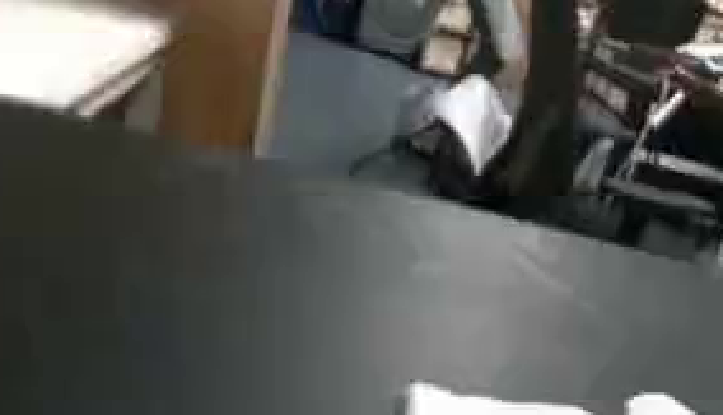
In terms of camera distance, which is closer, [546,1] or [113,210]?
[113,210]

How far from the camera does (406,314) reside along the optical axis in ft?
1.38

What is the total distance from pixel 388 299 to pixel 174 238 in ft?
0.38

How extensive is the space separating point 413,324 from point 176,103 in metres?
0.87

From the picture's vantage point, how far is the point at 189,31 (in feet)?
3.95

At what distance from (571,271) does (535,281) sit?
0.04 metres

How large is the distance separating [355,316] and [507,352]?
77 mm

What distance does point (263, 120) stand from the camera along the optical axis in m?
1.06

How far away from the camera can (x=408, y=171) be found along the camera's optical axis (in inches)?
145.49

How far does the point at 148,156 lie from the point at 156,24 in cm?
51.2

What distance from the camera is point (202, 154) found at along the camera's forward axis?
588mm

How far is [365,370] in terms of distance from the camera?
359mm

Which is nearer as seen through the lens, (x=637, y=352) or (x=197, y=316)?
(x=197, y=316)

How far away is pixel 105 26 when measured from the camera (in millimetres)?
946

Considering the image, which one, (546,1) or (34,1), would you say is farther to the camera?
(546,1)

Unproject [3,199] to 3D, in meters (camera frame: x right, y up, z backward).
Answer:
(-0.181, 0.003, -0.440)

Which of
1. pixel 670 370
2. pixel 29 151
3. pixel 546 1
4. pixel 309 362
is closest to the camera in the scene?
pixel 309 362

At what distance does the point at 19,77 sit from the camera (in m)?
0.69

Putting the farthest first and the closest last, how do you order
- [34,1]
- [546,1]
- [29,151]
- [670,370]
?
[546,1] → [34,1] → [29,151] → [670,370]

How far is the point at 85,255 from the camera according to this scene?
1.320ft

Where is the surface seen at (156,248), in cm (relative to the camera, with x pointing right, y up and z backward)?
(-10.2, -2.1, -42.9)

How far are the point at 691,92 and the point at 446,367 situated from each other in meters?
2.08

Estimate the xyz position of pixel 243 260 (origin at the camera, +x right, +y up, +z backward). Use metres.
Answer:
(-0.060, -0.028, -0.437)
